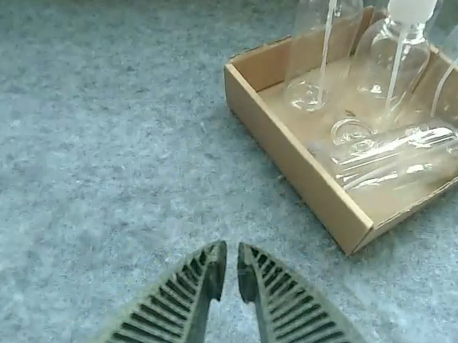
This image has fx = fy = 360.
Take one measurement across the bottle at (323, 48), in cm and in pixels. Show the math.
Real size: about 4.2 cm
Endpoints: (290, 42), (348, 54)
Size in the image = sqrt((348 - 290)^2 + (54 - 42)^2) = 59 px
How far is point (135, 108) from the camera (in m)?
0.280
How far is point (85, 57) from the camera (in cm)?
30.5
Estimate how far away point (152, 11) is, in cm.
34.6
